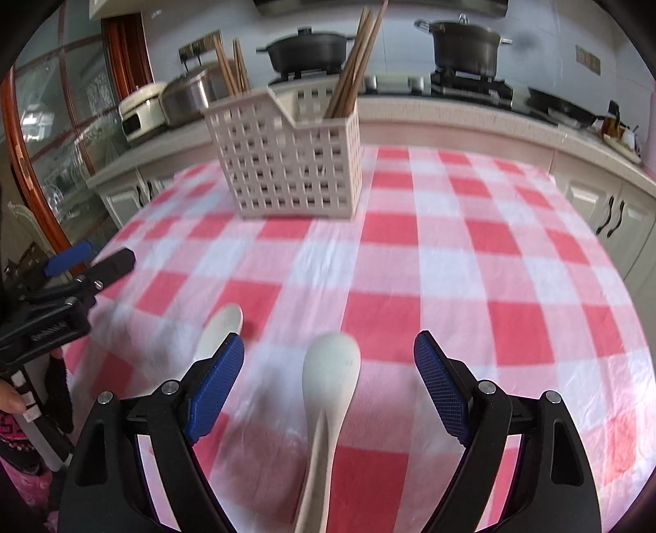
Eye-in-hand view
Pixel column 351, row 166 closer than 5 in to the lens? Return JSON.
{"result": false}
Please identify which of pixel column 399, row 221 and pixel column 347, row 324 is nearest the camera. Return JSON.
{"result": "pixel column 347, row 324"}
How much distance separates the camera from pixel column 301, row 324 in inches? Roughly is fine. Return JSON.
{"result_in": 7}
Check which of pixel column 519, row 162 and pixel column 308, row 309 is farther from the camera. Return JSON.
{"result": "pixel column 519, row 162"}
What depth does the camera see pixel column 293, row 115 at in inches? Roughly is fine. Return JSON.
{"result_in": 10}
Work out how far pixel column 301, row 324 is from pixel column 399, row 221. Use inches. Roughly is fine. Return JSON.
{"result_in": 6}
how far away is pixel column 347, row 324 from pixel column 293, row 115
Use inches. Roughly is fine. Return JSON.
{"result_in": 9}
